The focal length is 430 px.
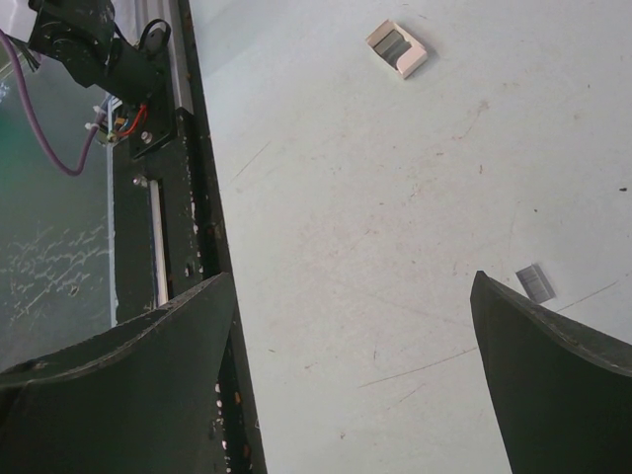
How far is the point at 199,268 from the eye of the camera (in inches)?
17.26

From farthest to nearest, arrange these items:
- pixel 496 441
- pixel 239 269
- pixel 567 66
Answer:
pixel 239 269 > pixel 567 66 > pixel 496 441

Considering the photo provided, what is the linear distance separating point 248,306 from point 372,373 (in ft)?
0.447

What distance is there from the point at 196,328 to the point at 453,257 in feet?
0.776

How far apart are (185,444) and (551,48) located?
0.365 meters

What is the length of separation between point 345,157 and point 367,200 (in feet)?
0.174

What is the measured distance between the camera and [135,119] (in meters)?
0.552

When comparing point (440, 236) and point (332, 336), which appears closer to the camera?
point (440, 236)

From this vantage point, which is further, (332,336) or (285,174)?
(285,174)

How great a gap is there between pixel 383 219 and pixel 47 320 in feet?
1.416

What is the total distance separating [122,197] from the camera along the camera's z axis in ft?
1.754

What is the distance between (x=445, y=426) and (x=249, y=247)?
0.235 metres

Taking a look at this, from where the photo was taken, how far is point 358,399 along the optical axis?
1.035ft

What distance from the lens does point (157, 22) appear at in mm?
599

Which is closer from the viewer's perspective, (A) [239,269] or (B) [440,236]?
(B) [440,236]

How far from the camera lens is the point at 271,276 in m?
0.392

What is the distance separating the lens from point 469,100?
34.4 cm

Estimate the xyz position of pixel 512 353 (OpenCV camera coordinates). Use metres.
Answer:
(0.051, 0.030, 0.106)

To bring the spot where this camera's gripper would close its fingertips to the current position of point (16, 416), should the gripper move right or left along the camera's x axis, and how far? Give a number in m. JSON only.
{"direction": "left", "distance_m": 0.050}

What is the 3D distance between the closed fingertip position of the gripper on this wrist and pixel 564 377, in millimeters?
79

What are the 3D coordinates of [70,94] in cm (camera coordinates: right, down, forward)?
(-37.9, -22.1, 69.3)

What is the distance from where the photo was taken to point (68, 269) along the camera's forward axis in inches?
21.48

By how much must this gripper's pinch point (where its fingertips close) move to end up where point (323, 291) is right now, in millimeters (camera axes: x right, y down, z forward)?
(-5, 29, 210)

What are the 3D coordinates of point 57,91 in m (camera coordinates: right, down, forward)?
(-0.411, -0.233, 0.717)

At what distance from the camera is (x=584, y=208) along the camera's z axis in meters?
0.274

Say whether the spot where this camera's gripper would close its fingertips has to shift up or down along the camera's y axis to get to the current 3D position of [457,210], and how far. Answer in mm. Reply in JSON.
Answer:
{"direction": "up", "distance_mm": 37}

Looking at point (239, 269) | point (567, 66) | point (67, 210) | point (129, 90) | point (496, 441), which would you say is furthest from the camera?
point (67, 210)
